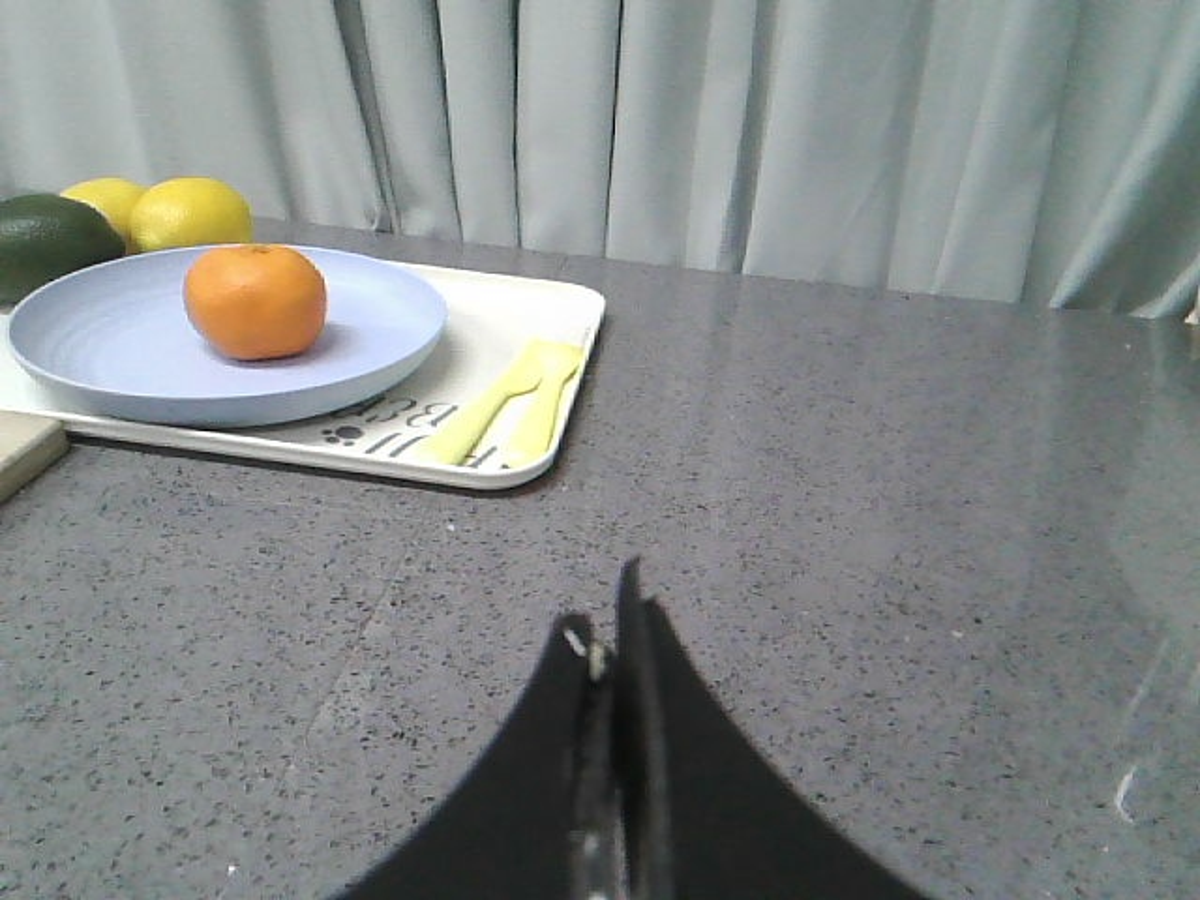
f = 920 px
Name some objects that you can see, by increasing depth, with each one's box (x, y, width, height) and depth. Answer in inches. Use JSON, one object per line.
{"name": "yellow plastic utensil", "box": [504, 339, 79, 130], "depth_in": 18.2}
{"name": "yellow plastic utensil", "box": [407, 339, 135, 126], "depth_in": 18.4}
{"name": "orange fruit", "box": [184, 244, 144, 116], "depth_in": 19.0}
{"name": "light blue plate", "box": [8, 248, 440, 180], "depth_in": 21.2}
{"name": "yellow lemon", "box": [129, 176, 124, 75], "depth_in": 23.6}
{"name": "yellow lemon", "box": [60, 176, 86, 75], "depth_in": 23.9}
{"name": "white tray", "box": [0, 264, 606, 225], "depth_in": 24.0}

